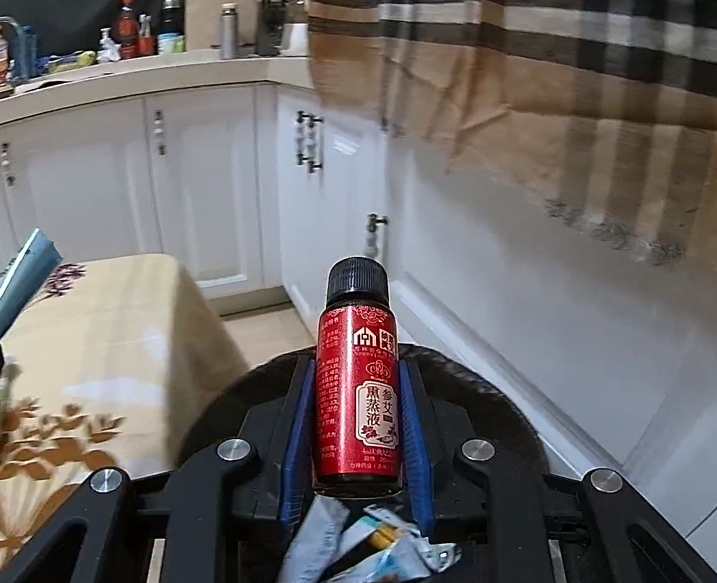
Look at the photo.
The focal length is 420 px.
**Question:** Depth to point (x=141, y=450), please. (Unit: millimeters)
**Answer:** Somewhere near 191 millimeters.

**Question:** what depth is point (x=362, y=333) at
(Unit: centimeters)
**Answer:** Looks like 11.5 centimeters.

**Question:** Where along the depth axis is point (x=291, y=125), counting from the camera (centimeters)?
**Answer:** Approximately 93.9 centimeters.

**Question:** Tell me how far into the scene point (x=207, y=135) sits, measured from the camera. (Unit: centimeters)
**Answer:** 100.2 centimeters or so.

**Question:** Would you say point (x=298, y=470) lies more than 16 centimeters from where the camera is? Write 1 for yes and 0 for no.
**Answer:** 0

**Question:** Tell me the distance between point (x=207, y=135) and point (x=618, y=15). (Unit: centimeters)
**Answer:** It's about 102.3 centimeters.

